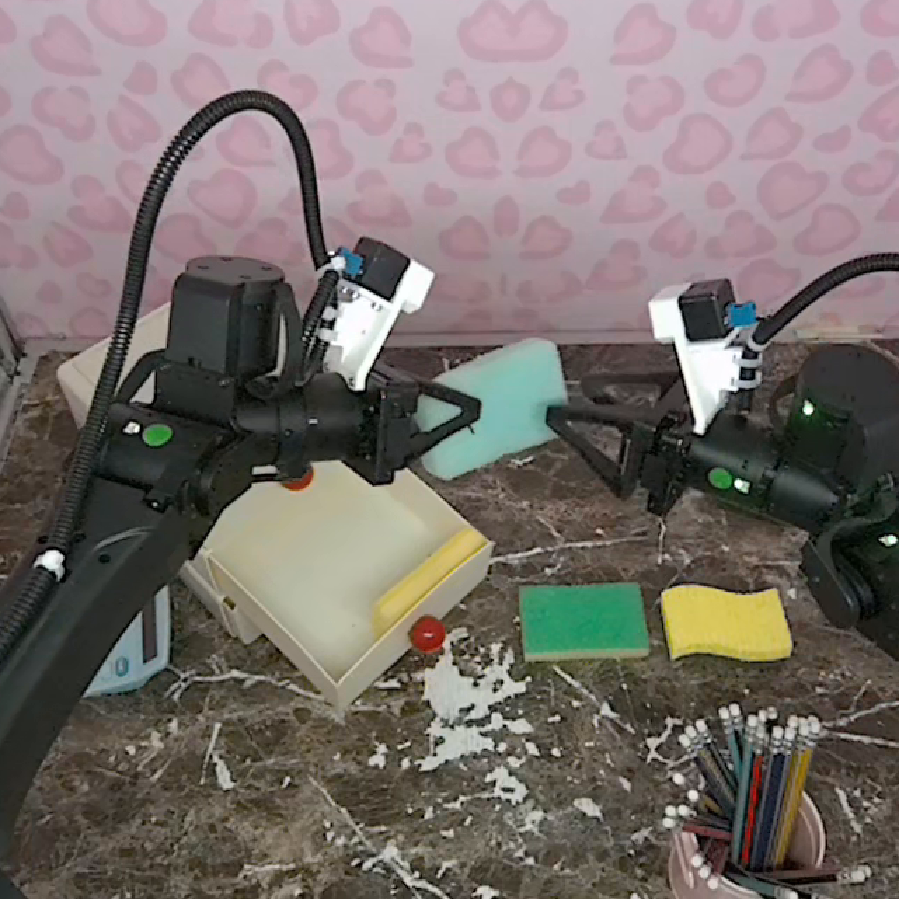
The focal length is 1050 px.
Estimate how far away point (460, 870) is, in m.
0.853
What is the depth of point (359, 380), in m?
0.659
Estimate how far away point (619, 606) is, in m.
0.991
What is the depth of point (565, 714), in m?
0.938
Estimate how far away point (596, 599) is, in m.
1.001
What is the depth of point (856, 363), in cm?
61.6
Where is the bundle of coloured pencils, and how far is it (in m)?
(739, 781), 0.777 m
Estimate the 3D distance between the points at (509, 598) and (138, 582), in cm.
54.0
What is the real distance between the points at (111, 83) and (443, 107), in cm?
32.4
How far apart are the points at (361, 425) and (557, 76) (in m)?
0.521
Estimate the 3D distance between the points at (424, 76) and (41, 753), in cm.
75.3
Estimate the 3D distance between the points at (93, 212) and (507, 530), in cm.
56.5
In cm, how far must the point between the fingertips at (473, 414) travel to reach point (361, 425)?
10.3
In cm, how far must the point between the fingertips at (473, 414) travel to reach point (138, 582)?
28.6
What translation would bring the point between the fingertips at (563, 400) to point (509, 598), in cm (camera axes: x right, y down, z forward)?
-2.3, 18.4, 27.1
